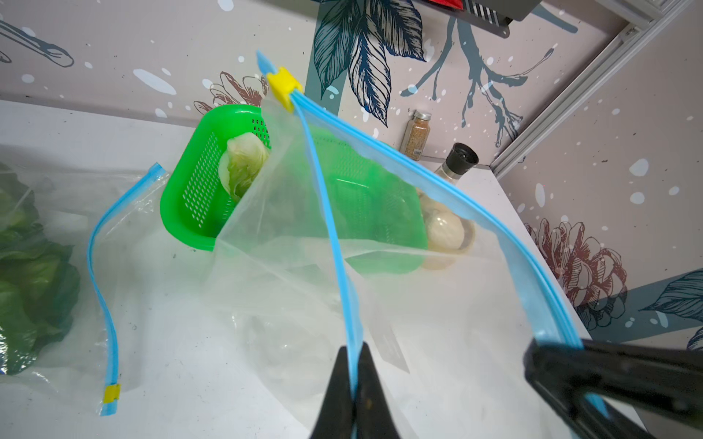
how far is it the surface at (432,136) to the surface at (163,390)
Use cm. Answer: 74.5
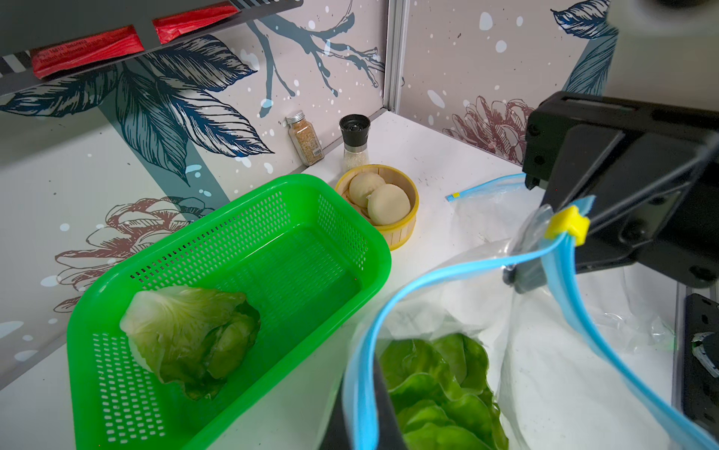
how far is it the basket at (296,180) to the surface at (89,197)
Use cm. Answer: 30.6
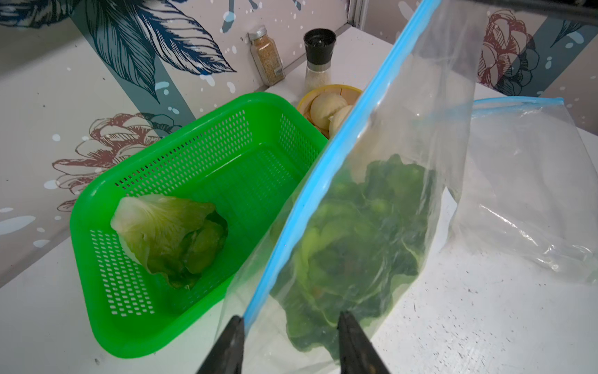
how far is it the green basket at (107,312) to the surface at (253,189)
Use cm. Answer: 26.5
